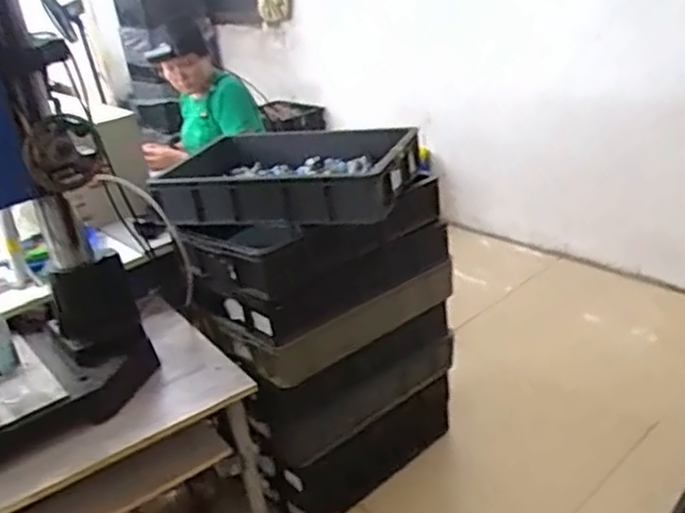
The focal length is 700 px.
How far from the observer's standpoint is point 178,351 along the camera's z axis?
5.001 feet

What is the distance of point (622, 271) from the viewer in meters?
2.702

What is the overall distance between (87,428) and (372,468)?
0.801 meters

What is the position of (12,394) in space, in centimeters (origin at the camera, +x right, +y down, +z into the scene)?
(-61.5, 25.8, 130.0)

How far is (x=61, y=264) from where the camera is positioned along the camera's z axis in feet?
4.412

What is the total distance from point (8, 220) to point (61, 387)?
41.0cm

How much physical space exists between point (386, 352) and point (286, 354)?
30.4 centimetres

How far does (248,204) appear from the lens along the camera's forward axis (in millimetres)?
1490

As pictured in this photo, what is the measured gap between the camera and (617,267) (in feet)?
8.933

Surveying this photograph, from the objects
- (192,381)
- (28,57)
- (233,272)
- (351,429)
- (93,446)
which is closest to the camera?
(28,57)

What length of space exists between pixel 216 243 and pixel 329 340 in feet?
1.071

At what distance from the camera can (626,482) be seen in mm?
1663

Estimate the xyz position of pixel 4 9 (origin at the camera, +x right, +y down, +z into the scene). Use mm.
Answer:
(-512, -373, 1056)

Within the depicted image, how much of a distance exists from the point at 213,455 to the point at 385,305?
1.739ft

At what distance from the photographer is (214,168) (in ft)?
5.806

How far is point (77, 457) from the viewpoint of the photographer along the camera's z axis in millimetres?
1227

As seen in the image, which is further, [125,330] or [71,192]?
[125,330]

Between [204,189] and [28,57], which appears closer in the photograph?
[28,57]

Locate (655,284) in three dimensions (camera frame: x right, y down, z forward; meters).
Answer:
(1.177, 0.105, 2.624)

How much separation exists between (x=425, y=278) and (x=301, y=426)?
1.566 ft

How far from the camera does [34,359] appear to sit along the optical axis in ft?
4.335

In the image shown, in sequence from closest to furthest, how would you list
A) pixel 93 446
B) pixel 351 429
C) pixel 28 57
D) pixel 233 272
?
pixel 28 57, pixel 93 446, pixel 233 272, pixel 351 429

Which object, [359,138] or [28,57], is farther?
[359,138]
